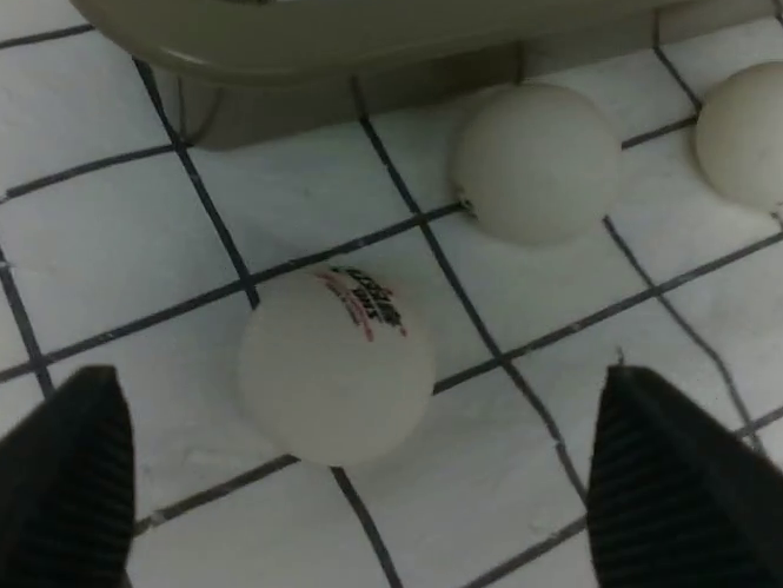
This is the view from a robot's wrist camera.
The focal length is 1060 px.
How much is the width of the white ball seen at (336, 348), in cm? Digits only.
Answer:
4.1
